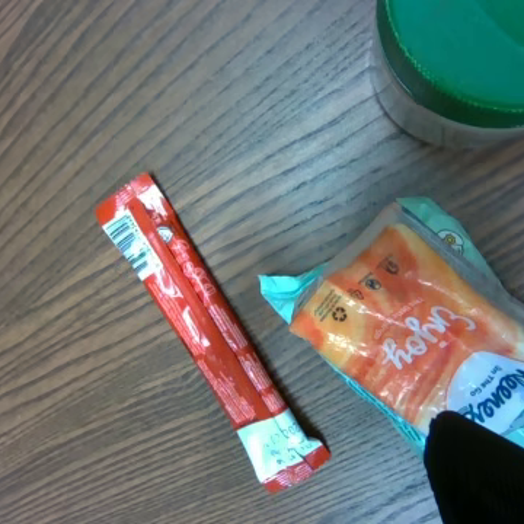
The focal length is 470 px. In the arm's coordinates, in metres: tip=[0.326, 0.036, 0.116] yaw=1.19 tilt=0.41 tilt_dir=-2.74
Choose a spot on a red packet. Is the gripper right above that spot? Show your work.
Red packet: at (137, 217)
Going straight down, the gripper lands at: (277, 310)
Gap right in the picture ≈ -0.068 m
Gap up in the picture ≈ 0.035 m
Picture right, in the arm's axes = (cos(yaw), sin(yaw)) = (cos(1.19), sin(1.19)) = (0.372, 0.928)
Picture up, in the arm's axes = (-sin(yaw), cos(yaw)) = (-0.928, 0.372)
Move = gap right · picture right + gap up · picture up = -0.068 · (0.372, 0.928) + 0.035 · (-0.928, 0.372) = (-0.058, -0.050) m
Goal = tip + move = (0.326, 0.036) + (-0.058, -0.050) = (0.268, -0.014) m
Distance to move = √((-0.058)² + (-0.050)²) = 0.077 m
Lined up (within 0.02 m)? 0.077 ≥ 0.02, so no
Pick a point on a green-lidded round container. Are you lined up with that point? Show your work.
Green-lidded round container: at (492, 64)
Going straight down, the gripper lands at: (277, 310)
Gap right in the picture ≈ 0.055 m
Gap up in the picture ≈ 0.077 m
Picture right, in the arm's axes = (cos(yaw), sin(yaw)) = (cos(1.19), sin(1.19)) = (0.372, 0.928)
Picture up, in the arm's axes = (-sin(yaw), cos(yaw)) = (-0.928, 0.372)
Move = gap right · picture right + gap up · picture up = 0.055 · (0.372, 0.928) + 0.077 · (-0.928, 0.372) = (-0.051, 0.080) m
Goal = tip + move = (0.326, 0.036) + (-0.051, 0.080) = (0.275, 0.116) m
Distance to move = √((-0.051)² + 0.080²) = 0.095 m
Lined up (within 0.02 m)? 0.095 ≥ 0.02, so no
